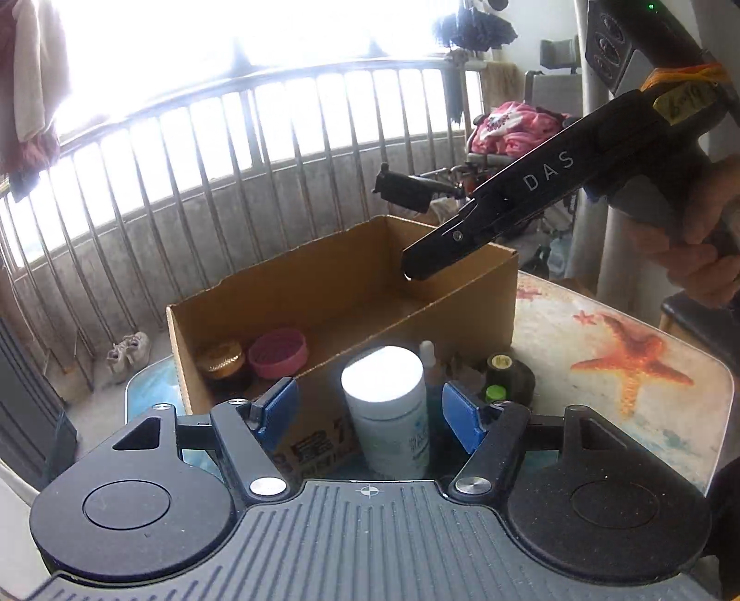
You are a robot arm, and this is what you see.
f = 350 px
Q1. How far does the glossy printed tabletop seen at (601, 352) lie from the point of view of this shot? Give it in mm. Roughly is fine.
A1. Around 321 mm

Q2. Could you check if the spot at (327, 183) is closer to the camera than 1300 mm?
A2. No

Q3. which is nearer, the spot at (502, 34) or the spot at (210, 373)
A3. The spot at (210, 373)

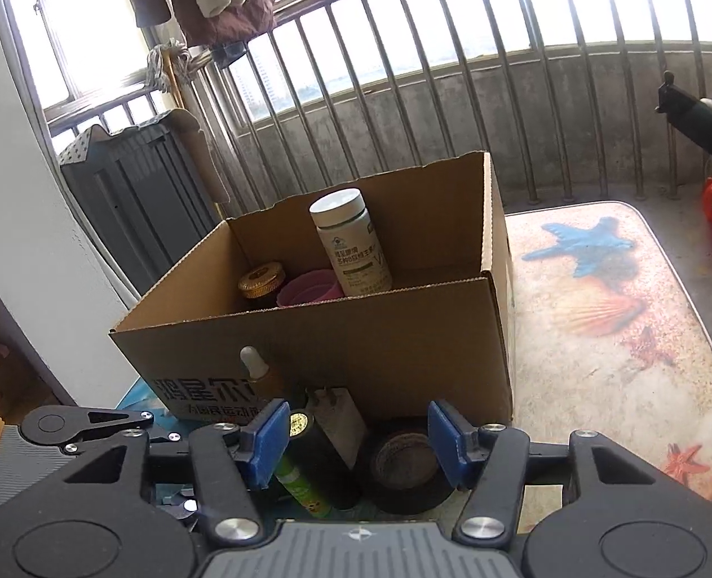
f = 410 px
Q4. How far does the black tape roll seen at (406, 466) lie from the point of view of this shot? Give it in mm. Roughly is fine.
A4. Around 246 mm

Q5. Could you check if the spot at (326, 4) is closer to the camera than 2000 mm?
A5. Yes

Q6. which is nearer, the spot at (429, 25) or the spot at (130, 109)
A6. The spot at (429, 25)

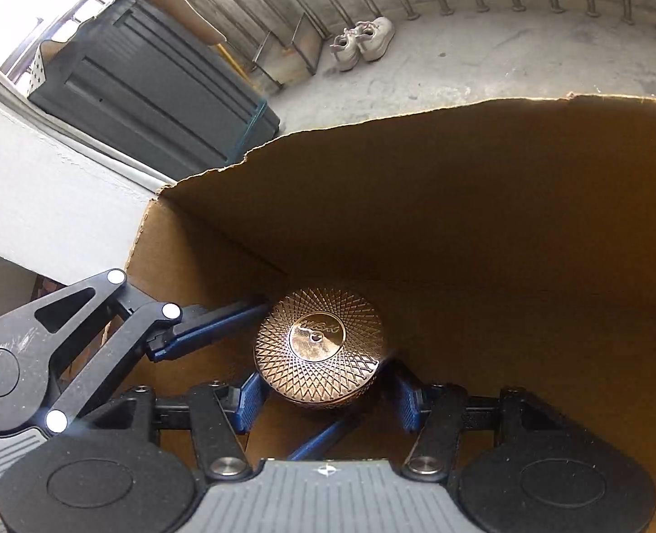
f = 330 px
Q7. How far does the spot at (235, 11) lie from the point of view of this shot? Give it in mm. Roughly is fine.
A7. Around 1292 mm

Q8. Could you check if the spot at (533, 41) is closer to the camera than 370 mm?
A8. No

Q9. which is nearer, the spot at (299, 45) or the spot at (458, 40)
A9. The spot at (458, 40)

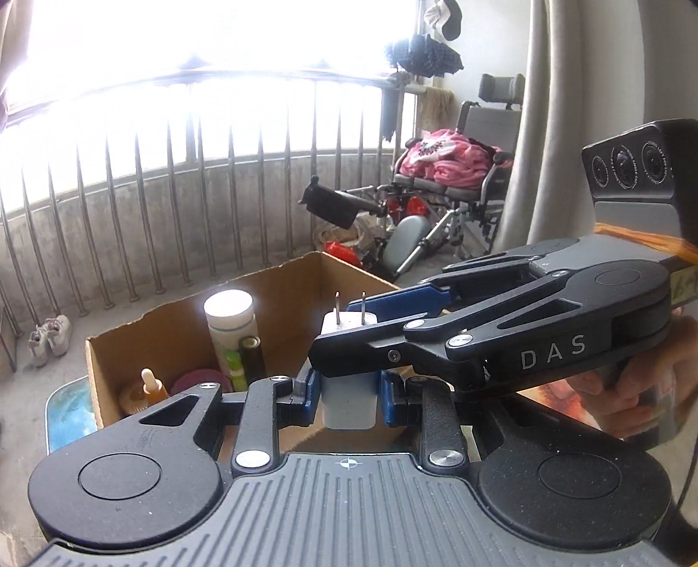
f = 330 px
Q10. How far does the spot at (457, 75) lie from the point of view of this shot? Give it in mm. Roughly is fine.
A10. Around 1504 mm

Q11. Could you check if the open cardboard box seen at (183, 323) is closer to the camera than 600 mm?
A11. Yes

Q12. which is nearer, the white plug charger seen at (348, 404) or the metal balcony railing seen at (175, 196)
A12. The white plug charger

